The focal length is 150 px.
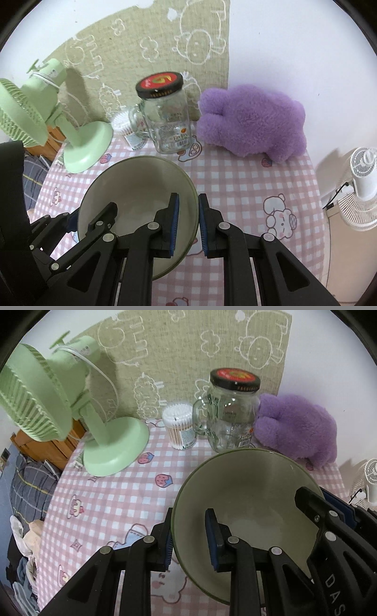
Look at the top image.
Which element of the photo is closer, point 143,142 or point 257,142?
point 257,142

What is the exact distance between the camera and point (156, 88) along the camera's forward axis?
0.17m

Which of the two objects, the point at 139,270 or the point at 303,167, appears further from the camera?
the point at 303,167

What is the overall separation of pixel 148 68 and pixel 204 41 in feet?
0.40

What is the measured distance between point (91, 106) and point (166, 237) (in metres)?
0.42

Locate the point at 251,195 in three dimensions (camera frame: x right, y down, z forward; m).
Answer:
(0.106, 0.057, 0.220)

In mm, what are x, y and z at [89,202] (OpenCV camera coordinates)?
(-106, 45, 128)

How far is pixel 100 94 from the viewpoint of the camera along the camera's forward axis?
0.975ft

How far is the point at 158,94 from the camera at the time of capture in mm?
174

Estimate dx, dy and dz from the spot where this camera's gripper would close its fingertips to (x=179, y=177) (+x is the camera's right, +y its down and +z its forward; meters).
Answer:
(-0.008, -0.021, 0.007)

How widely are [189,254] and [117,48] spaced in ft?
1.27

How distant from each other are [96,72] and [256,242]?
15.75 inches

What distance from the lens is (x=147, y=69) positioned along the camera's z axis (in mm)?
244

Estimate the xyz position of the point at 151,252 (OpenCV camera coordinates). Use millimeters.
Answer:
(-19, 48, 64)

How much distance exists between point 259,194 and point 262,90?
0.591 ft

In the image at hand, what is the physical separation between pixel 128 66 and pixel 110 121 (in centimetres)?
18.8

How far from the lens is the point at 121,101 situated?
316 millimetres

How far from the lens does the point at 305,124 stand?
0.921ft

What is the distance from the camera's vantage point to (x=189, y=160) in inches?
10.66

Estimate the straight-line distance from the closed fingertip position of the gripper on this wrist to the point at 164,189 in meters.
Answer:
0.04

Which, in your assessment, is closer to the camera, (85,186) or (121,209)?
(121,209)

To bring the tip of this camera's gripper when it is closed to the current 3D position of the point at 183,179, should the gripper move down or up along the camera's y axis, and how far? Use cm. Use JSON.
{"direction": "up", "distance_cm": 1.9}

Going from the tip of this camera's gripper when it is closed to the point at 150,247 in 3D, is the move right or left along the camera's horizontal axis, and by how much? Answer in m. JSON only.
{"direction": "left", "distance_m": 0.021}

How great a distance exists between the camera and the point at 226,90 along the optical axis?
0.25 m

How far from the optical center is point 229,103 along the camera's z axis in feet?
0.76

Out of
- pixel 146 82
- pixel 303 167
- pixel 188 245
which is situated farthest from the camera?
pixel 303 167

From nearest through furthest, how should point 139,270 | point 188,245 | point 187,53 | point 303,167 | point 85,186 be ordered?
point 139,270 < point 188,245 < point 187,53 < point 303,167 < point 85,186
